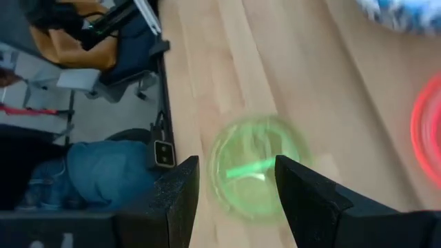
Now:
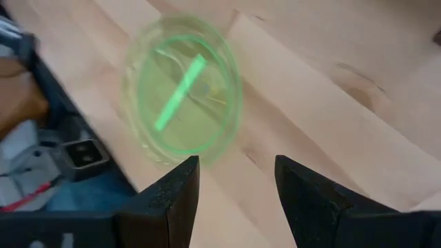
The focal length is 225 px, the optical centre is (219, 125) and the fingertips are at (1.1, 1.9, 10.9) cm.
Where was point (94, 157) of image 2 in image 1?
[168, 160]
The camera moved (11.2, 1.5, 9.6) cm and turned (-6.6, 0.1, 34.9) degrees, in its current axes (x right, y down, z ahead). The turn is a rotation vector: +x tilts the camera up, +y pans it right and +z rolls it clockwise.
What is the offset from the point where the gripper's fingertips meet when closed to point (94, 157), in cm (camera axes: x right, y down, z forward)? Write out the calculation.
Same point in image 1: (168, 160)
Lens distortion: small
Corrected for the turn = (168, 160) rotated by (6.6, -0.1, -34.9) degrees = (190, 158)
Shift in x = 190 - 94 = 96 px
Pixels from centre = 190 - 219 = -29 px
Depth = (focal length * move right - pixels from centre * move ahead) / shift = (225 * 11.2 - (-29) * 9.6) / 96 = (2520 - (-278.4)) / 96 = 2798.4 / 96 = 29.2 cm
Right of the camera ≈ -16.4 cm
Down from the camera ≈ 4.1 cm
From the fingertips = (right, down, depth) - fingertips = (-16.4, 4.1, 29.2) - (1.1, 1.9, 10.9) = (-17.5, 2.2, 18.3) cm
Would closing now pinch that exact spot? no
